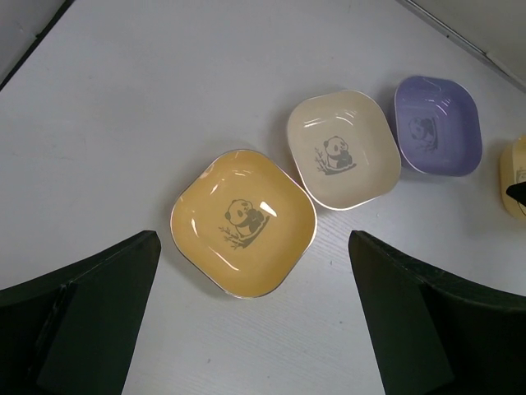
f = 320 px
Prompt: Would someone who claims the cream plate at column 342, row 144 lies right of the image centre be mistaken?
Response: no

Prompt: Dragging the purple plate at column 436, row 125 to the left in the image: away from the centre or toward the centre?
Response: toward the centre

